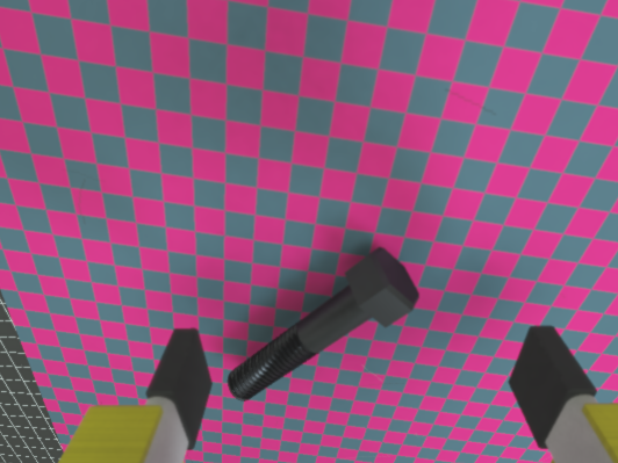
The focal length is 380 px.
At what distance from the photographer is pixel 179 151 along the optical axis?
134 mm

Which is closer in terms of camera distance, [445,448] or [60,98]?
[60,98]

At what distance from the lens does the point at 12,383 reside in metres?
0.219

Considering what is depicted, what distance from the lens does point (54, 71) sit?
0.123m

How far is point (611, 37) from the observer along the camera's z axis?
0.105 metres

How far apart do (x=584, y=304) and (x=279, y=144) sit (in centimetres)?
14.3

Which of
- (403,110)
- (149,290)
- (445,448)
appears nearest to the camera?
(403,110)

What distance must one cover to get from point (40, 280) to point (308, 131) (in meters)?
0.138

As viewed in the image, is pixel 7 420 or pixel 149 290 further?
pixel 7 420

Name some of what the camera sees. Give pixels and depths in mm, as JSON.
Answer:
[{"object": "bolt", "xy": [331, 322], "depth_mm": 146}]

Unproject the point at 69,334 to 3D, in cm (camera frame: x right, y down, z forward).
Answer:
(-11.7, 5.0, 19.0)

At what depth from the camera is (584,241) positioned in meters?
0.141

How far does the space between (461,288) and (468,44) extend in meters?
0.094

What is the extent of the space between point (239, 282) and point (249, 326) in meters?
0.026

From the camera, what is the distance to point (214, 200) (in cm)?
14.3

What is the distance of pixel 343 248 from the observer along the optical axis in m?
0.151

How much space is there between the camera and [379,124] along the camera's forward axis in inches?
4.86

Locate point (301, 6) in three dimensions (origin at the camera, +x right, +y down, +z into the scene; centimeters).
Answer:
(-0.2, -6.5, 10.7)
